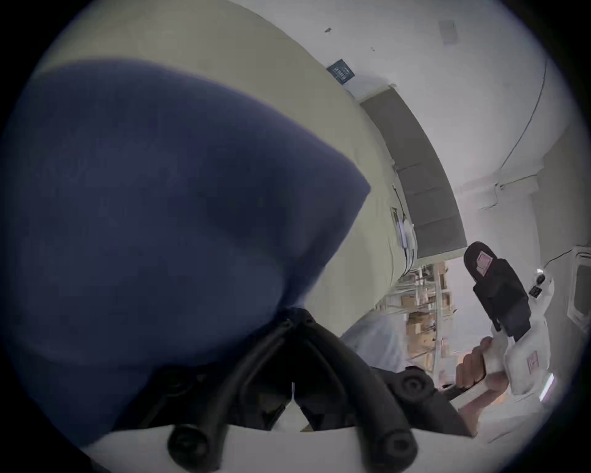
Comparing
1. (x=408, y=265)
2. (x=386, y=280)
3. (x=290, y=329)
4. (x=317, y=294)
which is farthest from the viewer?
(x=408, y=265)

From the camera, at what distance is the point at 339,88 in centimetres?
60.2

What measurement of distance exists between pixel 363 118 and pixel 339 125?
52.6cm

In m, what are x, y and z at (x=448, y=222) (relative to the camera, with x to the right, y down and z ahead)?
(0.763, -0.073, 0.654)

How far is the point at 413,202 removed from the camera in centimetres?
76.4

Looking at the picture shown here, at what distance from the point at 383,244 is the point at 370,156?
0.978ft

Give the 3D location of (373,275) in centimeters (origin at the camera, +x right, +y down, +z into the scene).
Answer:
(14.3, 7.1, 29.7)

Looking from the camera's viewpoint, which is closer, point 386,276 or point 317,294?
point 317,294

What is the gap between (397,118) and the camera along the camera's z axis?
0.796 m

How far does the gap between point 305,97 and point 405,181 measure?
0.789m

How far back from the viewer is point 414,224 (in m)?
0.762

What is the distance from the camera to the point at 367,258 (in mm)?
289

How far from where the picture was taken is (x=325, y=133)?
0.263 metres

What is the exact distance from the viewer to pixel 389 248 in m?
0.404

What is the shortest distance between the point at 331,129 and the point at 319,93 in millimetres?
138

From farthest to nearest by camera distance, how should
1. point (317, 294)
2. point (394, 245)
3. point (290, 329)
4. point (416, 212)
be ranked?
point (416, 212)
point (394, 245)
point (317, 294)
point (290, 329)

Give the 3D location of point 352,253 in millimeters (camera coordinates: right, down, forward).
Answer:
(82, 24, 247)

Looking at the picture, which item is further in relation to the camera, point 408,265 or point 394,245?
point 408,265

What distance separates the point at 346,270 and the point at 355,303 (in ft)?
0.182

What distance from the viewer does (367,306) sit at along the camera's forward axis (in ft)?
0.857

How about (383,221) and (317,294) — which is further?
(383,221)

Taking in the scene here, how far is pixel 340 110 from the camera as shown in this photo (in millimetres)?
406

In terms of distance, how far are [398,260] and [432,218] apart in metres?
0.456
